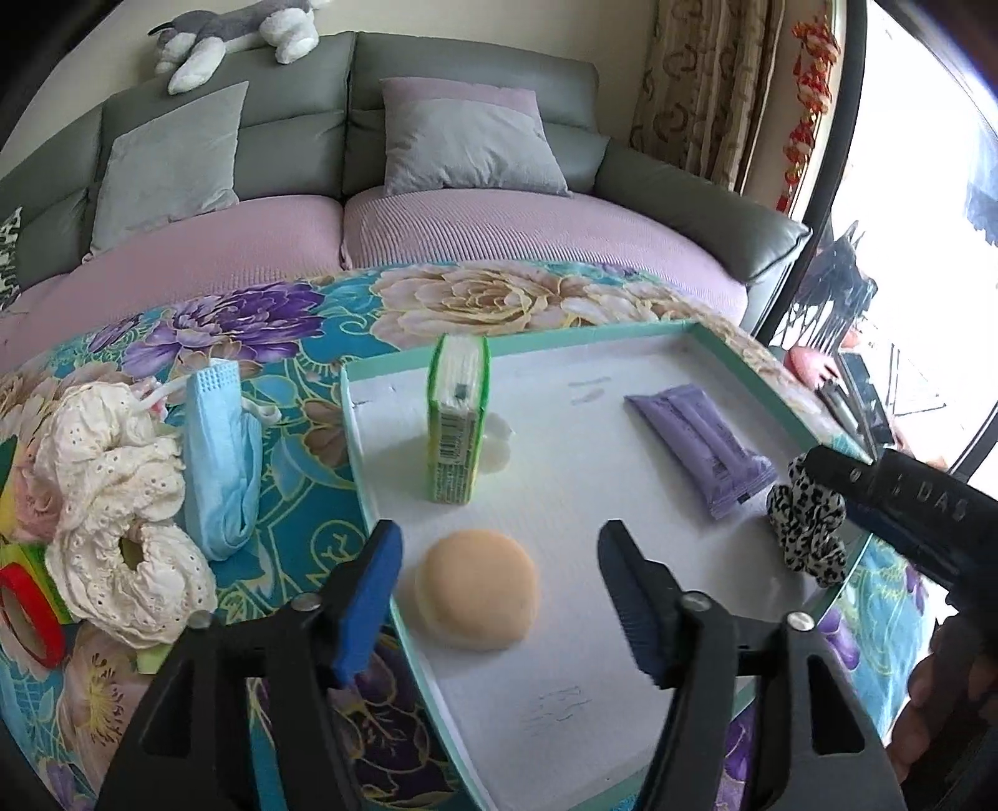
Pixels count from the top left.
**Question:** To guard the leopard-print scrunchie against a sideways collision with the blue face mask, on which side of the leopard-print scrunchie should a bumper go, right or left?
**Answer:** left

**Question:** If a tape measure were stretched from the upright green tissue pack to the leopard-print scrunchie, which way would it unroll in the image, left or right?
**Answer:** right

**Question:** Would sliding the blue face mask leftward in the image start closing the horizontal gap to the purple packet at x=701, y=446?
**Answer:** no

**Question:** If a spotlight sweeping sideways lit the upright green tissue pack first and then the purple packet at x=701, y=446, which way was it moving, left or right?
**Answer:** right

